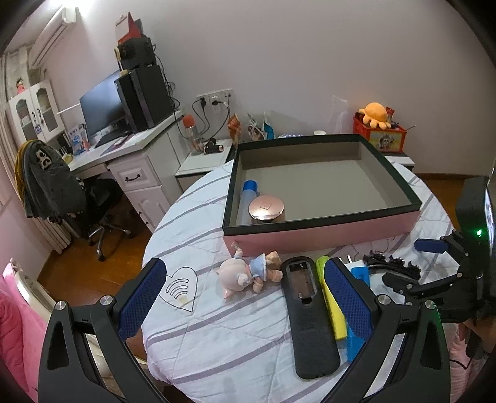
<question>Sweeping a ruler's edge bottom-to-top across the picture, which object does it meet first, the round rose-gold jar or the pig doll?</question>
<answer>the pig doll</answer>
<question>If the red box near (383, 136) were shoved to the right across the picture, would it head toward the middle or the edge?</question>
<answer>the edge</answer>
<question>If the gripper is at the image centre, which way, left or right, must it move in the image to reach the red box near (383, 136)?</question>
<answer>right</answer>
